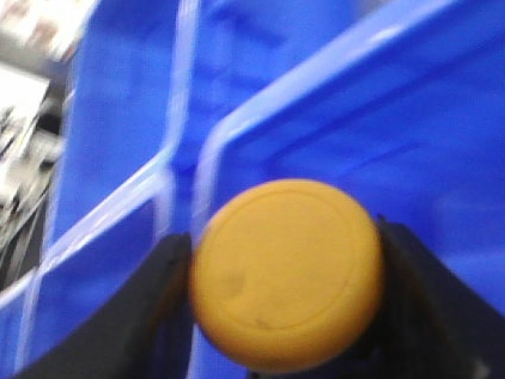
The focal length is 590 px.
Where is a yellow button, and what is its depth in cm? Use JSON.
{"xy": [285, 283], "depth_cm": 10.5}
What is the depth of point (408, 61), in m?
0.22
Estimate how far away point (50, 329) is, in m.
0.68
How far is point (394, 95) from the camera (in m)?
0.24
